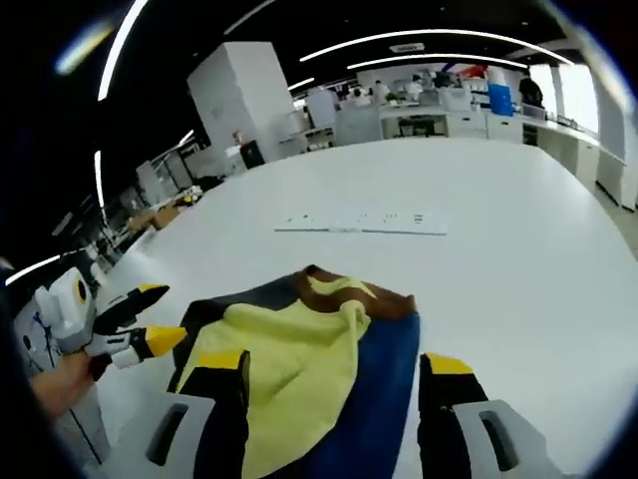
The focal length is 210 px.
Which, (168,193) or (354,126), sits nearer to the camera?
(354,126)

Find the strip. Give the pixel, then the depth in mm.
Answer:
(361, 222), 327 mm

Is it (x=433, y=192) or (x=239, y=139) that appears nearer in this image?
(x=433, y=192)

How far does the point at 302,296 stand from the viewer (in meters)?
0.232

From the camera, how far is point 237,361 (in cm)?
8.7

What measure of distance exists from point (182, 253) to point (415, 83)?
5.889 meters

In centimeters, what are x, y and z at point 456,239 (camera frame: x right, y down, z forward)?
(16.2, -2.3, 23.8)

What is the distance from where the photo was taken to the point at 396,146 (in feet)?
2.091

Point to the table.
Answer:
[518,270]

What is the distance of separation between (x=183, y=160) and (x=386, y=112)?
213.20 inches

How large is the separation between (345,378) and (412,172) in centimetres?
44.0

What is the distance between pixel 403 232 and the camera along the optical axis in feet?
0.916

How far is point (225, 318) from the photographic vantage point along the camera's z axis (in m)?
0.212

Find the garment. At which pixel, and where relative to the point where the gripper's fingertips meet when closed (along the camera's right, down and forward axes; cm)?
[299,339], offset (-4.0, 2.4, 6.3)

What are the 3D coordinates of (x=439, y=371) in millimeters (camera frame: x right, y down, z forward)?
(51, 53, 78)

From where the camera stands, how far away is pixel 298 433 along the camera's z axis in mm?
118

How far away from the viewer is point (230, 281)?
309mm

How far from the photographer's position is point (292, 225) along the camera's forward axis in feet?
1.260

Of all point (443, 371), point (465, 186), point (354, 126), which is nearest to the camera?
point (443, 371)

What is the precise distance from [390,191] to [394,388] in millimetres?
343
